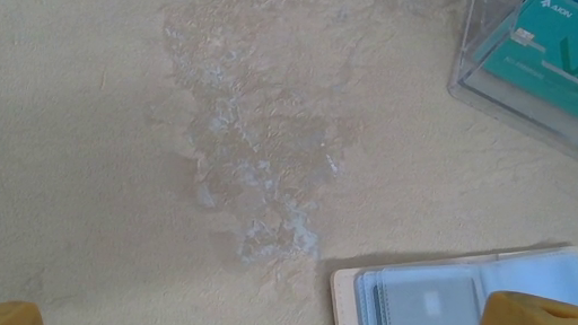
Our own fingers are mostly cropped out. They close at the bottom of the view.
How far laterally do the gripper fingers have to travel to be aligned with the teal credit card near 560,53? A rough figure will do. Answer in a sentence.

Taken left-right from the claw, the teal credit card near 560,53 is located 18cm right.

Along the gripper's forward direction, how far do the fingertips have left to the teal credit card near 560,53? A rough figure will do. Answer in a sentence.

The fingertips would draw level with the teal credit card near 560,53 after a forward move of 19cm.

